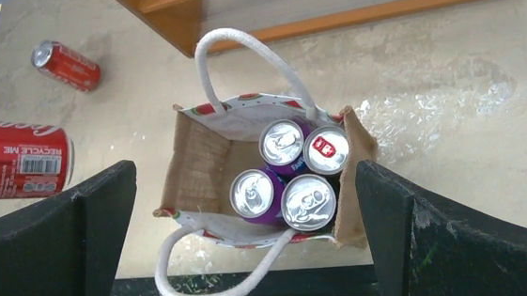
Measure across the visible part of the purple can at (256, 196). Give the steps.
Actual span: about 6.0 cm
Edge pixels: (255, 223), (258, 168)
Span in pixels = sqrt((258 - 255)^2 + (223 - 168)^2) = 55 px
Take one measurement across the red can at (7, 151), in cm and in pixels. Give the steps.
Actual span: about 6.2 cm
Edge pixels: (7, 122), (7, 197)
Span in pixels = 197 - 122 = 75 px
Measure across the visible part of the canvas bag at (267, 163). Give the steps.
Actual span: about 19.4 cm
Edge pixels: (252, 289), (280, 58)
Span in pixels = sqrt((280 - 252)^2 + (289 - 58)^2) = 233 px
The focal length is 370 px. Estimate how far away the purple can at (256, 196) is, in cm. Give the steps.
Distance = focal length * actual span / span in pixels = 370 * 6.0 / 55 = 40.4 cm
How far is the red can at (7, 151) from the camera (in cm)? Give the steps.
Distance = focal length * actual span / span in pixels = 370 * 6.2 / 75 = 30.6 cm
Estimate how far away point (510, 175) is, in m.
0.418
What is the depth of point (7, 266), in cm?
7.0
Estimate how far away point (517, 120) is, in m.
0.429
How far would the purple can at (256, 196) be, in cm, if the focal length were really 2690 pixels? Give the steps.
Distance = focal length * actual span / span in pixels = 2690 * 6.0 / 55 = 293.5 cm
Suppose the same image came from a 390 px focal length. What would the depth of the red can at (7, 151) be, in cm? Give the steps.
Distance = focal length * actual span / span in pixels = 390 * 6.2 / 75 = 32.2 cm
